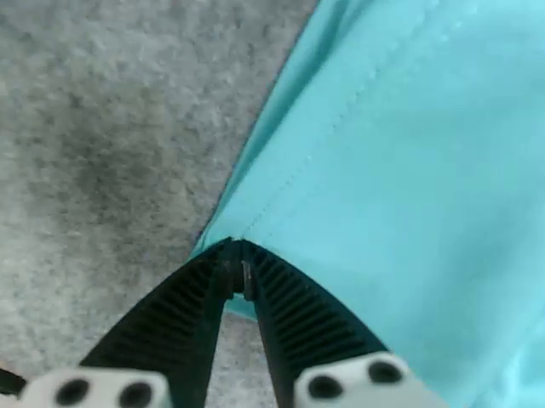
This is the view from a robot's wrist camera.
Comparing point (231, 218) with point (491, 33), the object at greater depth is point (231, 218).
Seen from the camera, point (440, 250) lies at a depth of 13cm.
Of point (212, 167) and point (470, 300), the lower depth value goes to point (212, 167).
Point (226, 371) is at a depth of 15cm.
The range from the camera to point (452, 175) is 12cm.
